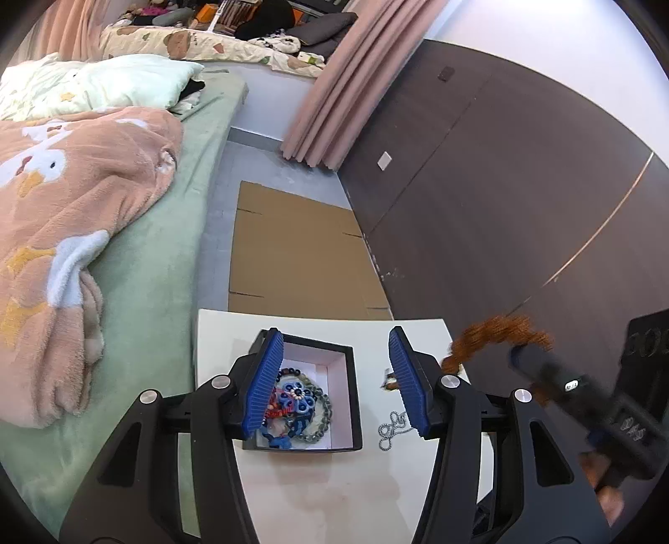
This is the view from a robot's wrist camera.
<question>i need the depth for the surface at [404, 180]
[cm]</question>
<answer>118.5 centimetres</answer>
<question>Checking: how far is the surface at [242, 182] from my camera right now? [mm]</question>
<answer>1227 millimetres</answer>
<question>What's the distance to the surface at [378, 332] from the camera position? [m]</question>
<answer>0.396 metres</answer>
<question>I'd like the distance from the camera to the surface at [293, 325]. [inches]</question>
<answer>13.0 inches</answer>
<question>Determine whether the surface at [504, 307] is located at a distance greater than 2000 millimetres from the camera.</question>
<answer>no</answer>
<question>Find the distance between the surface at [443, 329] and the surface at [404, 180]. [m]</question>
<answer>0.910 metres</answer>
